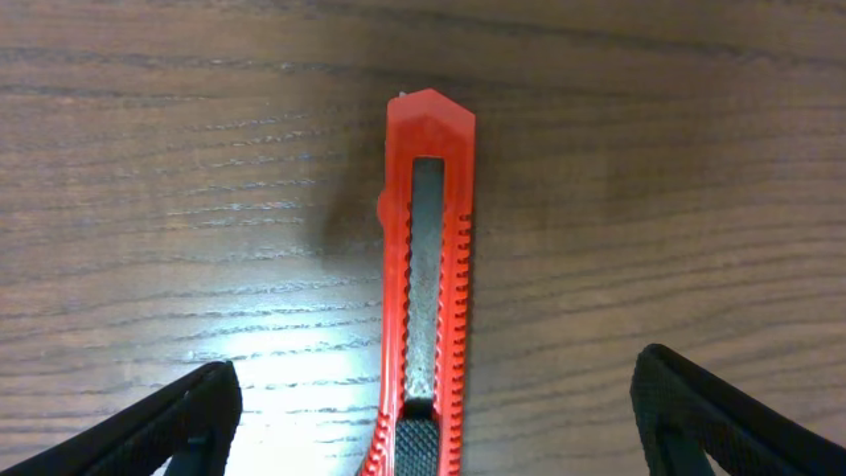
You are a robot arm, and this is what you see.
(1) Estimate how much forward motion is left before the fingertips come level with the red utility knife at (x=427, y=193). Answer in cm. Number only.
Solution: 4.2
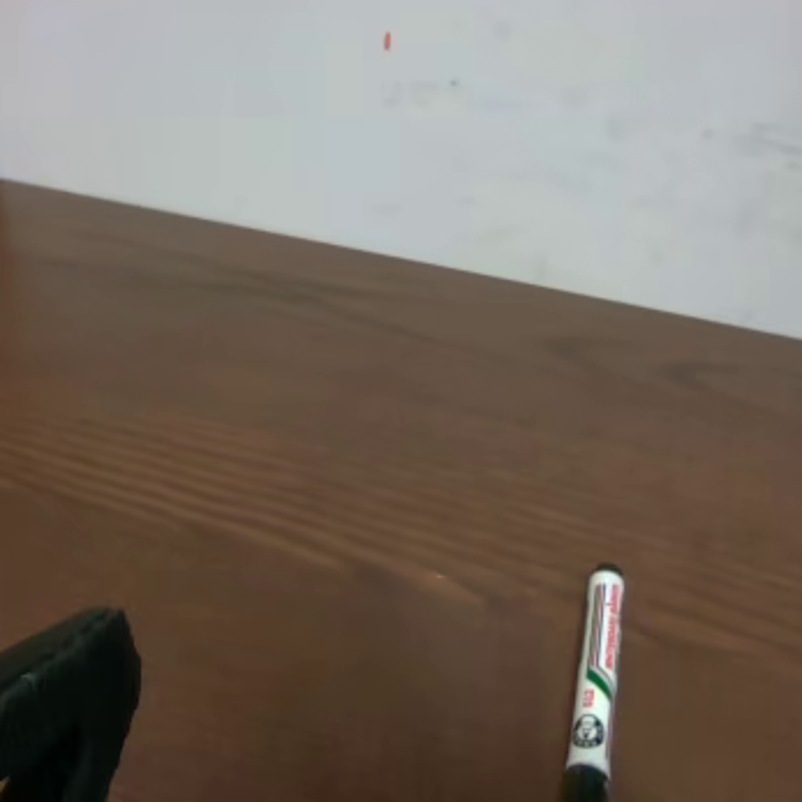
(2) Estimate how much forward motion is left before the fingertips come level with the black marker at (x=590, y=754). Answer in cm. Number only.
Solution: 10.2
